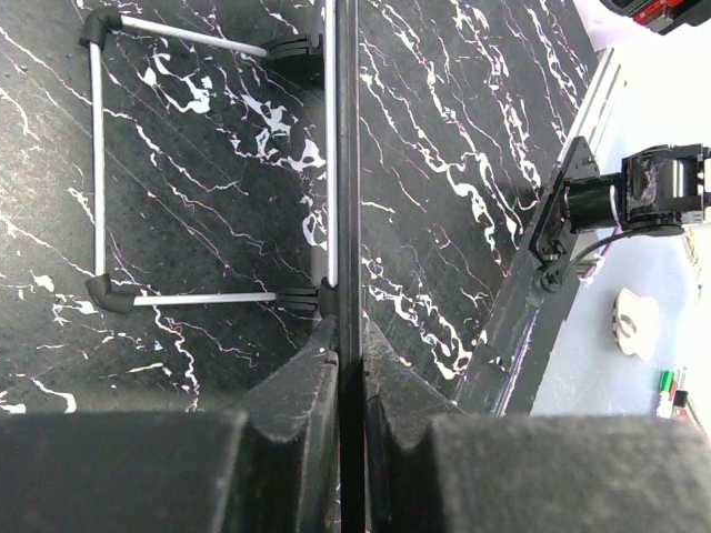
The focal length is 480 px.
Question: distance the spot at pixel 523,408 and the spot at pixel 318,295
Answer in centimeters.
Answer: 29.5 cm

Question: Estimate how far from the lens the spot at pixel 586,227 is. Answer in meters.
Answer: 0.564 m

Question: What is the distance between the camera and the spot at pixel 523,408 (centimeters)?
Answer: 50.0 cm

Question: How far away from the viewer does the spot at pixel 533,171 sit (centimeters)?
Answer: 53.9 cm

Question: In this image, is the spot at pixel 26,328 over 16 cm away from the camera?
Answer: Yes

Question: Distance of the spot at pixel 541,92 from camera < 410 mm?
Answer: No

